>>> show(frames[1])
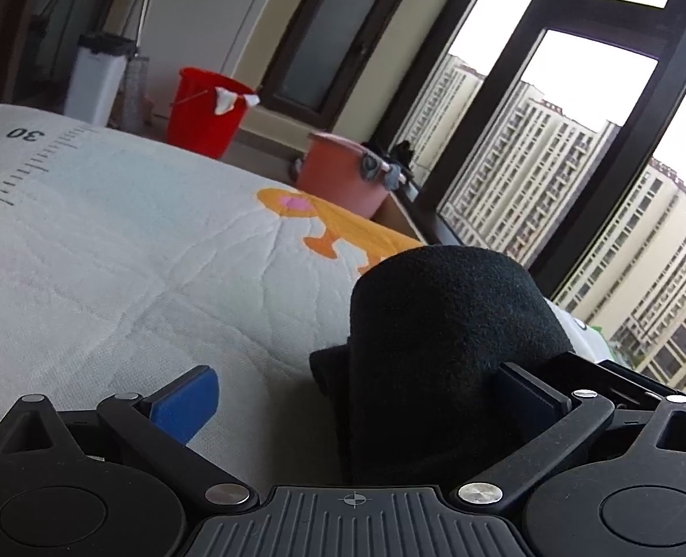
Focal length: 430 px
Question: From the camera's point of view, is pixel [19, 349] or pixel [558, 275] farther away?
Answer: pixel [558, 275]

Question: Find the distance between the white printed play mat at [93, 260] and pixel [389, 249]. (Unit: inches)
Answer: about 10.7 inches

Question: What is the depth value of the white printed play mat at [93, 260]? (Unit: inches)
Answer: about 8.0 inches

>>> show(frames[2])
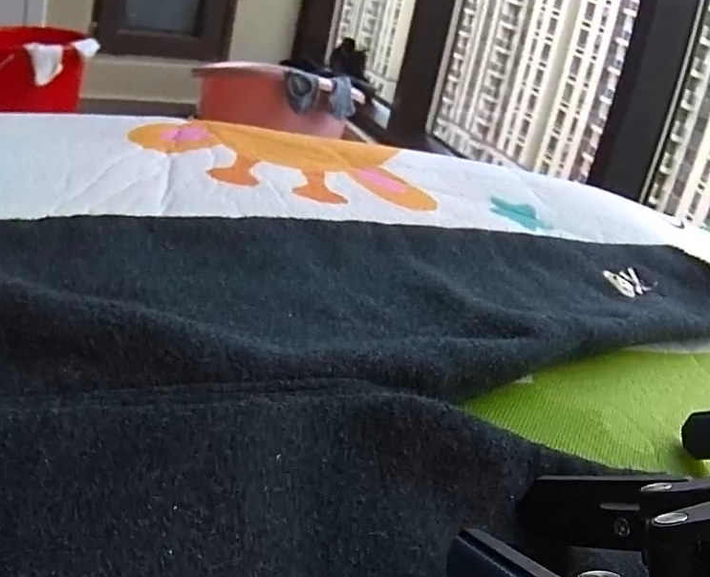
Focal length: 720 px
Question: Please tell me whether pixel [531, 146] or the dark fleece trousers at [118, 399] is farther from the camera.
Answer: pixel [531, 146]

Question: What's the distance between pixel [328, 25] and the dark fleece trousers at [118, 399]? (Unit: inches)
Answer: about 84.7 inches

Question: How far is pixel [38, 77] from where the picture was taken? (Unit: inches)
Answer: about 60.1 inches

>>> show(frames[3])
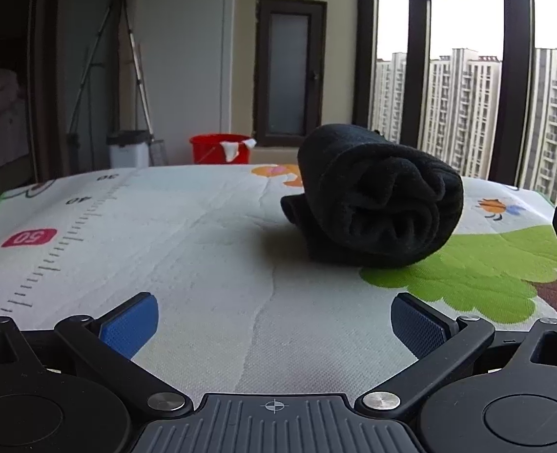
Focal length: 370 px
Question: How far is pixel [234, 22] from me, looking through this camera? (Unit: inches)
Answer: about 78.3 inches

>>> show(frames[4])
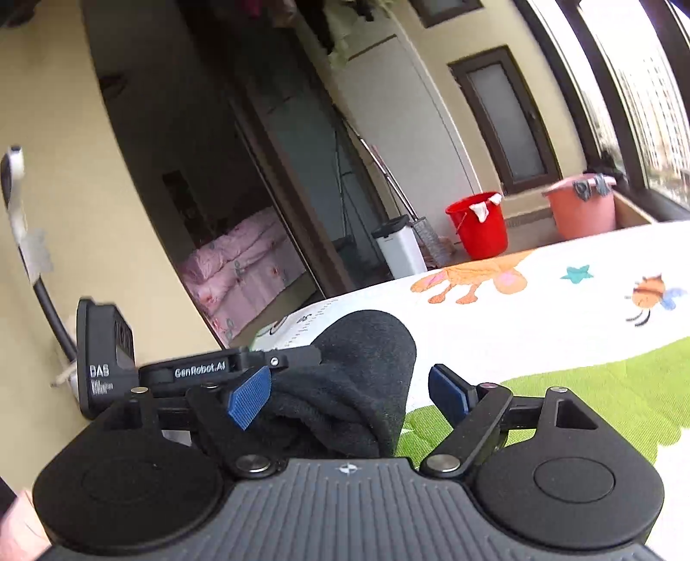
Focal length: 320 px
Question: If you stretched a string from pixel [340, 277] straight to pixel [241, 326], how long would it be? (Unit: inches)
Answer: about 26.6 inches

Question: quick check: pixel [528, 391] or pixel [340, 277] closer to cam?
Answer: pixel [528, 391]

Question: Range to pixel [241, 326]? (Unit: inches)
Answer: about 71.9 inches

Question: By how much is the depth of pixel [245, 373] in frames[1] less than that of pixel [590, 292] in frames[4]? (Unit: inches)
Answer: 2.3 inches

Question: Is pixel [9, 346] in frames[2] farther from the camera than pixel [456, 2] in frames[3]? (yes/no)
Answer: no

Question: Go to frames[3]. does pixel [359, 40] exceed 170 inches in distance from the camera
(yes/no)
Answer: no

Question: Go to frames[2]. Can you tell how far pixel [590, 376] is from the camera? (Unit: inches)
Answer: about 12.0 inches

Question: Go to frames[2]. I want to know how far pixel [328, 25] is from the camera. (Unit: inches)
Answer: about 84.8 inches

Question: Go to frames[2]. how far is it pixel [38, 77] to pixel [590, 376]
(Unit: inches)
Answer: about 62.2 inches

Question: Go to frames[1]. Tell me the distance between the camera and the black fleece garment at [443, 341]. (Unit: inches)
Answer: about 5.7 inches

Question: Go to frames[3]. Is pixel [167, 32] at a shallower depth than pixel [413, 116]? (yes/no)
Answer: no

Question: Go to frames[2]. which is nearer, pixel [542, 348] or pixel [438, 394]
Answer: pixel [438, 394]

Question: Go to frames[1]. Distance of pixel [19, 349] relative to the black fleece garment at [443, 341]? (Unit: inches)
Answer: about 6.6 inches

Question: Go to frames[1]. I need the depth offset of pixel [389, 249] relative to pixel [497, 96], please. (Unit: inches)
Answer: about -39.9 inches

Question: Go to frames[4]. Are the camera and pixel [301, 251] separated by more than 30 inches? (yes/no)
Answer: yes

